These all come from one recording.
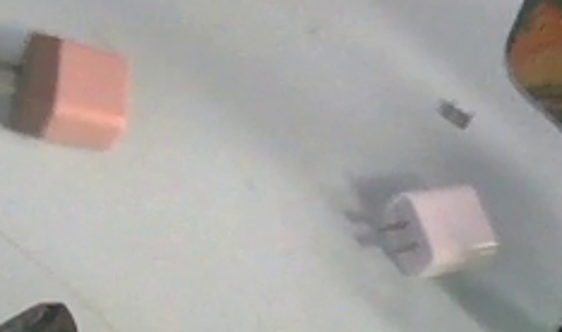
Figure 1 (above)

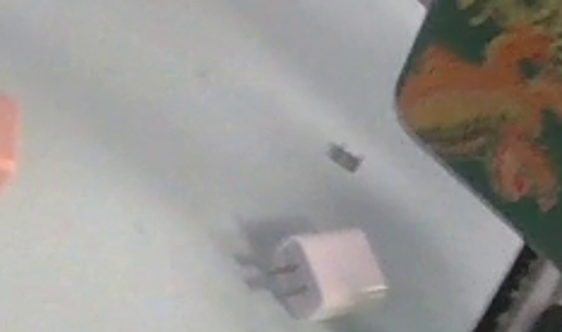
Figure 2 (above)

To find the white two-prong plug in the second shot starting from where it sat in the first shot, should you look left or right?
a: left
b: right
a
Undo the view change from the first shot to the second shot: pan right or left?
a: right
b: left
b
